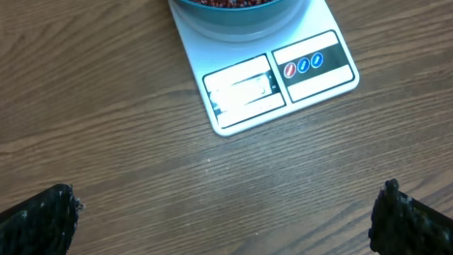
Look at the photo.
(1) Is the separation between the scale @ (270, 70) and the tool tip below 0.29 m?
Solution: Yes
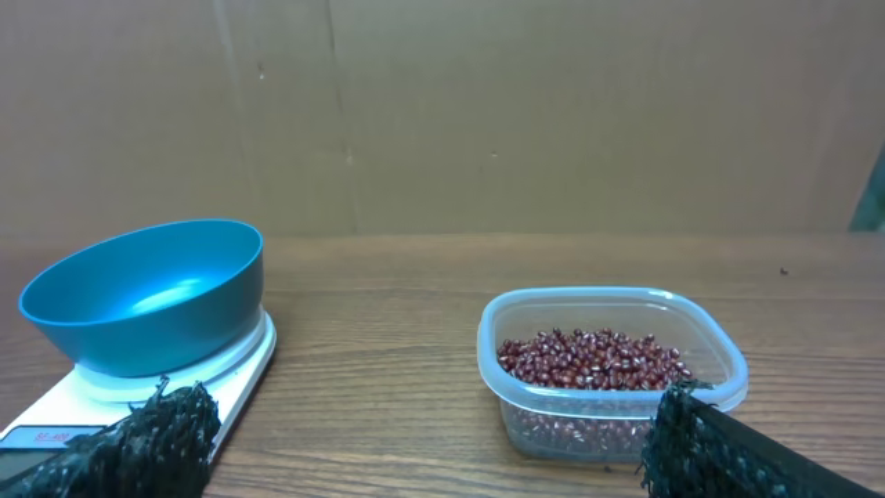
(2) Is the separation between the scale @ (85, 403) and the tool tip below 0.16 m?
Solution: No
